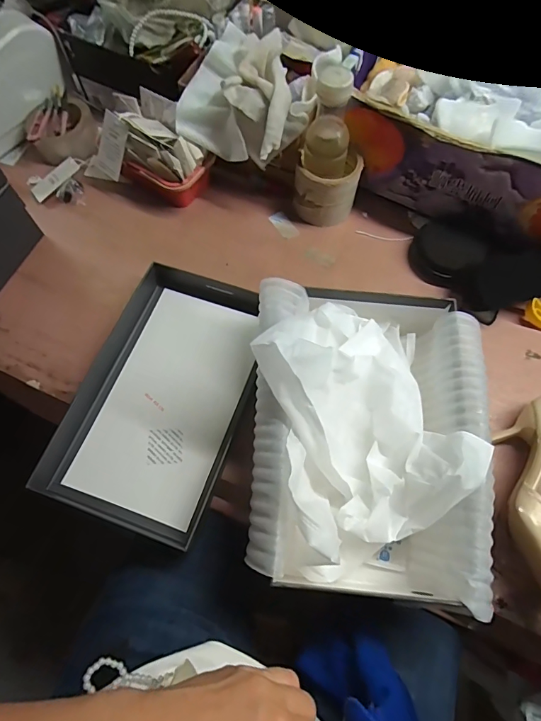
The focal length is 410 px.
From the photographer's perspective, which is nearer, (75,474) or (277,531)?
(277,531)

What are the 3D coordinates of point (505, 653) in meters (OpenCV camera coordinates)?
(0.303, 0.376, 0.531)

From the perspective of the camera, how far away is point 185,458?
476 mm

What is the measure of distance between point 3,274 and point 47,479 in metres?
0.295

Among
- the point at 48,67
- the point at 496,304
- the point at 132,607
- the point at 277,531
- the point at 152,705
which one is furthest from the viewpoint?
the point at 48,67

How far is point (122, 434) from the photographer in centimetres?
49.0

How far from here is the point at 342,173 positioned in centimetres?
56.3

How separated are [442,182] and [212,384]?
398mm

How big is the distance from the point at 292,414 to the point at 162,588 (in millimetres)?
236

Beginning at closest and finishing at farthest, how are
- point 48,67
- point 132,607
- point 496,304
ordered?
point 132,607, point 496,304, point 48,67

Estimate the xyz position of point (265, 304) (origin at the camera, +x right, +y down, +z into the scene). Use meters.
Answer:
(-0.005, -0.060, 0.449)

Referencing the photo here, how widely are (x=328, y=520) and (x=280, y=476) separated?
0.056 m

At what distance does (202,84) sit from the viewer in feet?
1.804

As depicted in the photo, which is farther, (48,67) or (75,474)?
(48,67)

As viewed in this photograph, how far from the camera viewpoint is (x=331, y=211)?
584 mm

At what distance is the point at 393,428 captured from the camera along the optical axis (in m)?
0.410

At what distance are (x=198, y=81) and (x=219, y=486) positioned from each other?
1.723ft

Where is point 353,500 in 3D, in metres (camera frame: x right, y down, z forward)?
(0.082, 0.137, 0.405)

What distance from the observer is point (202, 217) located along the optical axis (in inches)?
24.68

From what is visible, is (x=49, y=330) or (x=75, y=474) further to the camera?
(x=49, y=330)

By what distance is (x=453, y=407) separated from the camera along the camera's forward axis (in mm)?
416

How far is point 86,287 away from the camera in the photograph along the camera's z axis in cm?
57.5

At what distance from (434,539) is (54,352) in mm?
505
